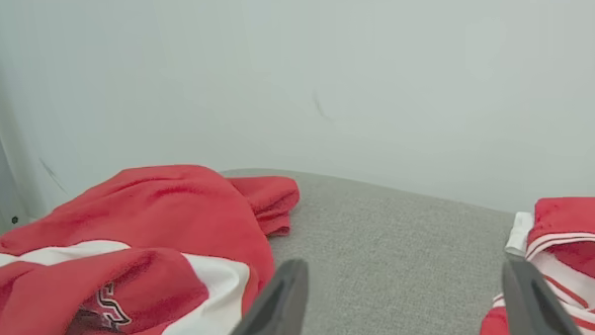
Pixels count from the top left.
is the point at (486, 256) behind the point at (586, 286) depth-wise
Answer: yes
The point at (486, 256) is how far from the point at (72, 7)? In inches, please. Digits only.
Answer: 23.5
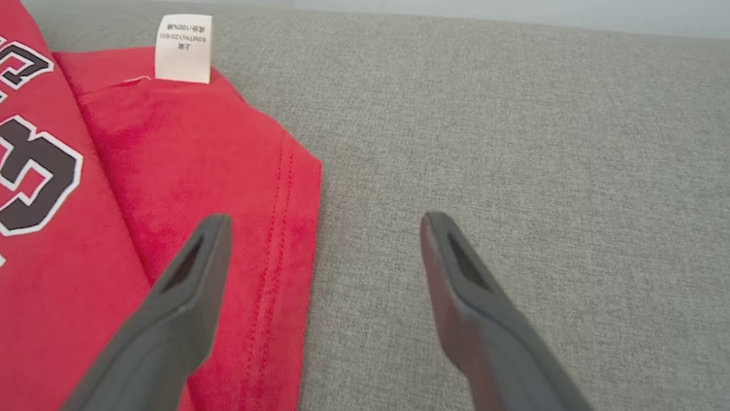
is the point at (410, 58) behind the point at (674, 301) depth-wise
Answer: yes
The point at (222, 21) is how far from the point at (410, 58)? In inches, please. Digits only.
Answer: 5.5
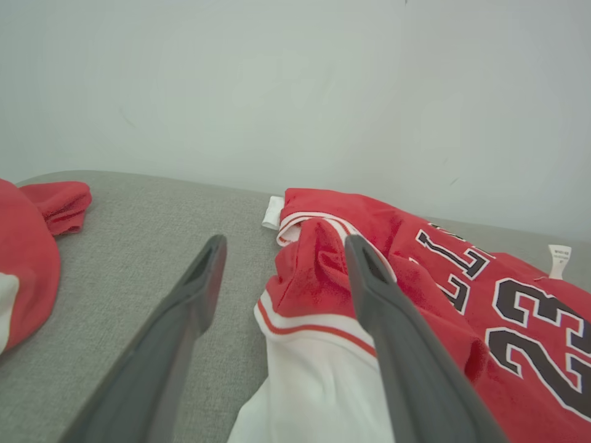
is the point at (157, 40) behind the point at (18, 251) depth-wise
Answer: yes
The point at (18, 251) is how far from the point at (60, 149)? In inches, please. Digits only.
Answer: 14.8
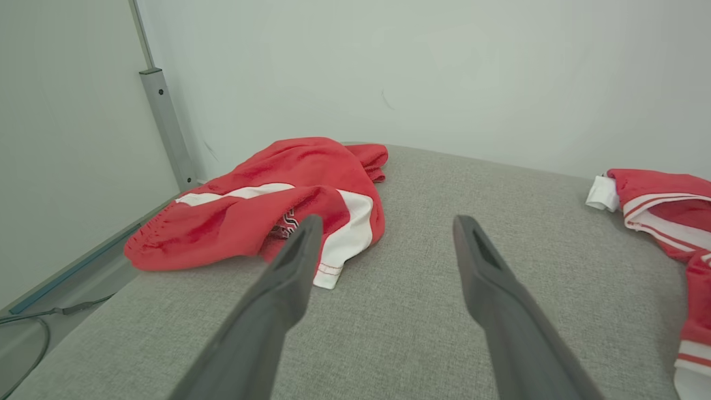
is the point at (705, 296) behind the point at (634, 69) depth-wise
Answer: no
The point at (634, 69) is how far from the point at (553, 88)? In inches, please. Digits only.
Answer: 4.2
